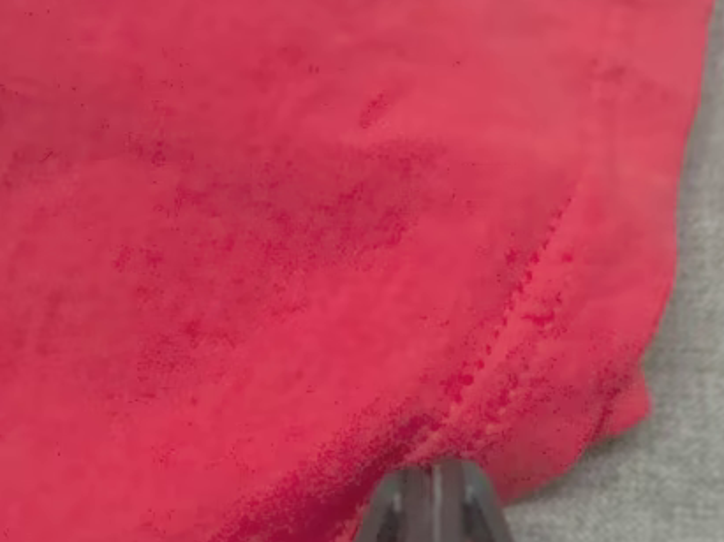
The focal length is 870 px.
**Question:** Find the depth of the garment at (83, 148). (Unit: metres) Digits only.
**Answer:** 0.11

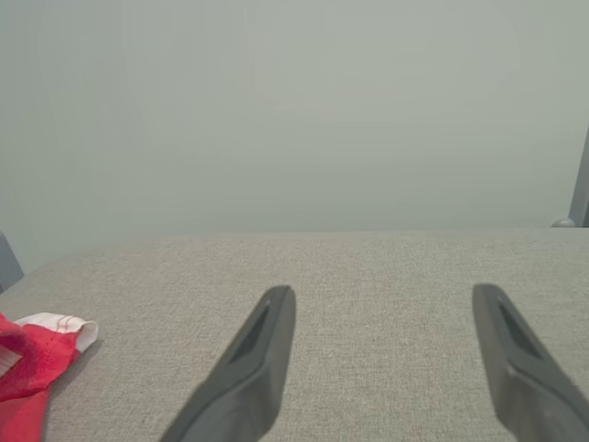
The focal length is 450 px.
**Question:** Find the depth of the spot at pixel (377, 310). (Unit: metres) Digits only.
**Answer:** 0.30

